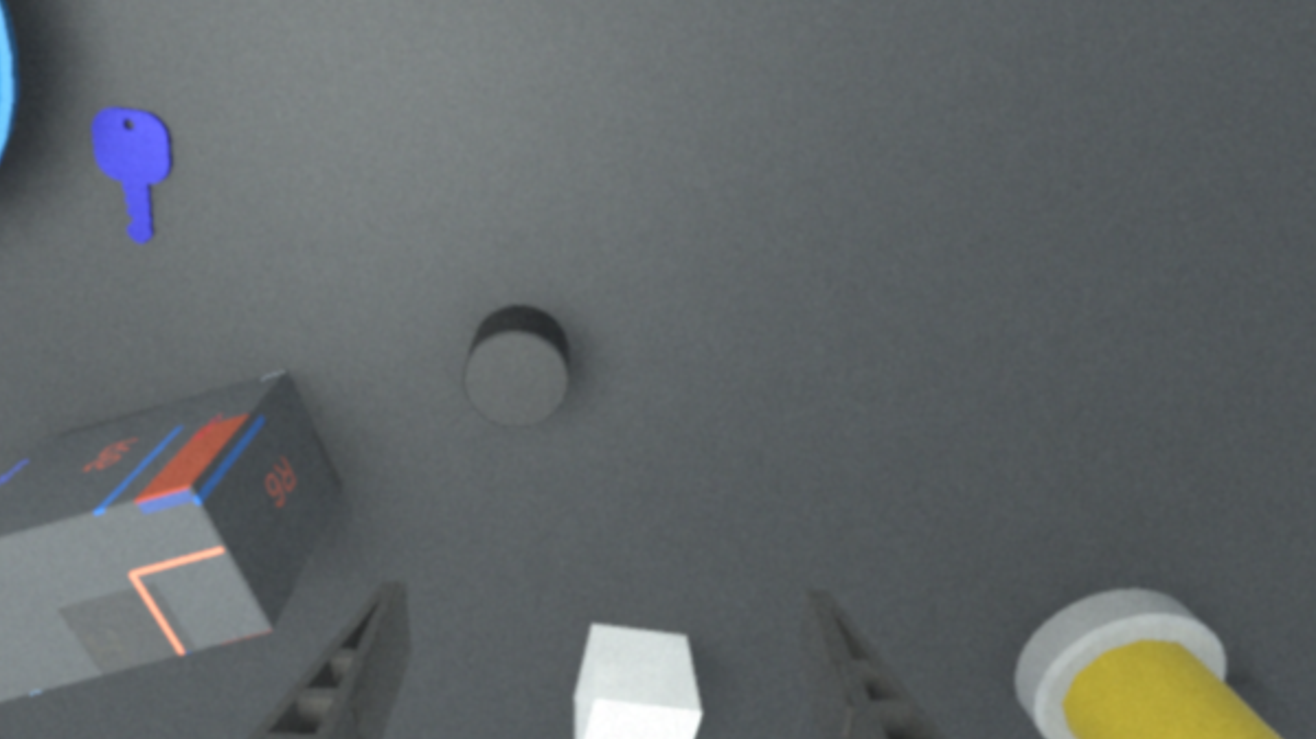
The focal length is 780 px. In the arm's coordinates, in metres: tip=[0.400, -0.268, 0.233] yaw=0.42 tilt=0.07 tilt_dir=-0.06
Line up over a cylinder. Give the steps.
Cylinder: at (518, 367)
Where the gripper would land: (584, 308)
Offset right in the image ≈ -0.024 m
Offset up in the image ≈ -0.011 m
Image right, in the arm's axes = (cos(yaw), sin(yaw)) = (cos(0.42), sin(0.42)) = (0.913, 0.408)
Image up, in the arm's axes = (-sin(yaw), cos(yaw)) = (-0.408, 0.913)
Move = offset right × image right + offset up × image up = -0.024 × (0.913, 0.408) + (-0.011) × (-0.408, 0.913) = (-0.017, -0.020) m
Goal = tip + move = (0.400, -0.268) + (-0.017, -0.020) = (0.383, -0.288) m
Distance to move = √((-0.017)² + (-0.020)²) = 0.026 m
Lined up before the move (within 0.02 m)? 0.026 ≥ 0.02, so no
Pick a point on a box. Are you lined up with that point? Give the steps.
Box: at (121, 542)
Where the gripper would land: (584, 308)
Offset right in the image ≈ -0.140 m
Offset up in the image ≈ -0.044 m
Image right, in the arm's axes = (cos(yaw), sin(yaw)) = (cos(0.42), sin(0.42)) = (0.913, 0.408)
Image up, in the arm's axes = (-sin(yaw), cos(yaw)) = (-0.408, 0.913)
Move = offset right × image right + offset up × image up = -0.140 × (0.913, 0.408) + (-0.044) × (-0.408, 0.913) = (-0.110, -0.097) m
Goal = tip + move = (0.400, -0.268) + (-0.110, -0.097) = (0.290, -0.365) m
Distance to move = √((-0.110)² + (-0.097)²) = 0.147 m
Lined up (within 0.02 m)? 0.147 ≥ 0.02, so no
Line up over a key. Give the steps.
Key: at (134, 158)
Where the gripper would land: (584, 308)
Offset right in the image ≈ -0.156 m
Offset up in the image ≈ 0.057 m
Image right, in the arm's axes = (cos(yaw), sin(yaw)) = (cos(0.42), sin(0.42)) = (0.913, 0.408)
Image up, in the arm's axes = (-sin(yaw), cos(yaw)) = (-0.408, 0.913)
Move = offset right × image right + offset up × image up = -0.156 × (0.913, 0.408) + 0.057 × (-0.408, 0.913) = (-0.166, -0.012) m
Goal = tip + move = (0.400, -0.268) + (-0.166, -0.012) = (0.234, -0.280) m
Distance to move = √((-0.166)² + (-0.012)²) = 0.166 m
Lined up before the move (within 0.02 m)? 0.166 ≥ 0.02, so no
